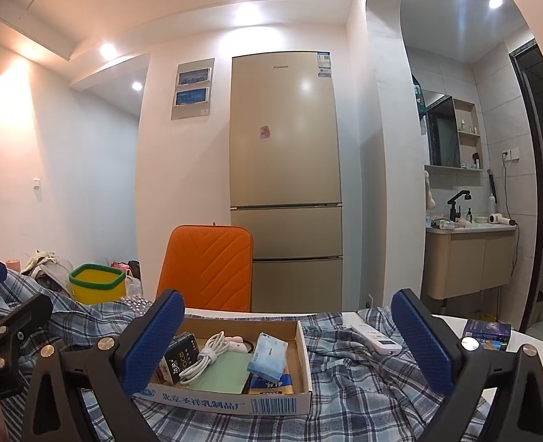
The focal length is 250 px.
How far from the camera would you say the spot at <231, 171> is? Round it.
113 cm
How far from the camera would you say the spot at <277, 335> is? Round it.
39 cm
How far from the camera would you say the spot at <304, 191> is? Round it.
110 cm
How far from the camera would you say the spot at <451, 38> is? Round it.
117 cm
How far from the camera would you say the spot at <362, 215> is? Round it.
158 cm
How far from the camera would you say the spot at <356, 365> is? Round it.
30 cm
